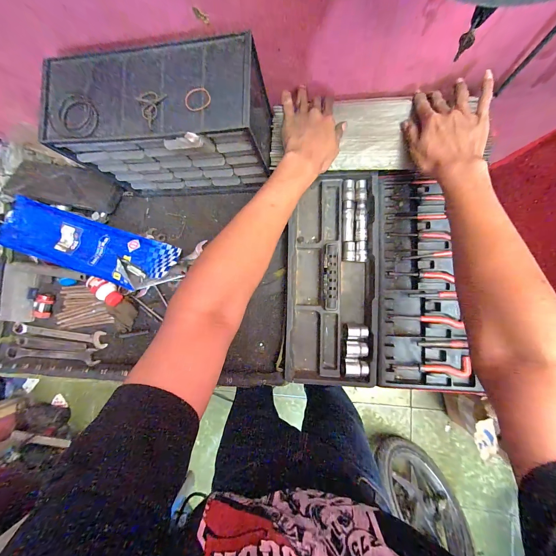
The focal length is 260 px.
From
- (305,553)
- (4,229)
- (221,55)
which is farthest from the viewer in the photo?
(4,229)

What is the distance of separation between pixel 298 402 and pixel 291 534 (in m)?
1.05

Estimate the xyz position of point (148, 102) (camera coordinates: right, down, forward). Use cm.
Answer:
(-16.5, -22.3, 33.4)

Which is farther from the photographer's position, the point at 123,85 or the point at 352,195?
the point at 352,195

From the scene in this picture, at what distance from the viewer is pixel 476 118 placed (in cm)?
36.4

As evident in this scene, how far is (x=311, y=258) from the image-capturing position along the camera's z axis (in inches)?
20.28

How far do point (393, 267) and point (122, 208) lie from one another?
56.5 centimetres

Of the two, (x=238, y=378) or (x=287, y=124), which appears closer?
(x=287, y=124)

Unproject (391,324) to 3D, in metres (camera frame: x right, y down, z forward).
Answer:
(0.203, 0.083, 0.471)

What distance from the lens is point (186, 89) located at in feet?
1.08

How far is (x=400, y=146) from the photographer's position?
0.43 meters

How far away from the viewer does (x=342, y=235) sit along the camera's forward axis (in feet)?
1.61

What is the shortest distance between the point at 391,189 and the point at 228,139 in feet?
0.96

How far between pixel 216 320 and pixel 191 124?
0.824ft

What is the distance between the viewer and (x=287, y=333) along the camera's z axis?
483mm

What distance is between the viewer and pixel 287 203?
33.8 centimetres

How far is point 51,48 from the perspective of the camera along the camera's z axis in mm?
387

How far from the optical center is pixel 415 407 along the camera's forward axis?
3.839 feet

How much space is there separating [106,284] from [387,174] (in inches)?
22.43

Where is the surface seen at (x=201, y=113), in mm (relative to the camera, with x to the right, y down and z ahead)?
(-96, -207, 330)

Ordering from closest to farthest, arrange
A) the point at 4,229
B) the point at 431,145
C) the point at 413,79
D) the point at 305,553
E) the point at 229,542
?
the point at 229,542, the point at 305,553, the point at 431,145, the point at 413,79, the point at 4,229

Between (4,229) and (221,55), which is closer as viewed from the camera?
(221,55)

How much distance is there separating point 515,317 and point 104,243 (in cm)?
64.4
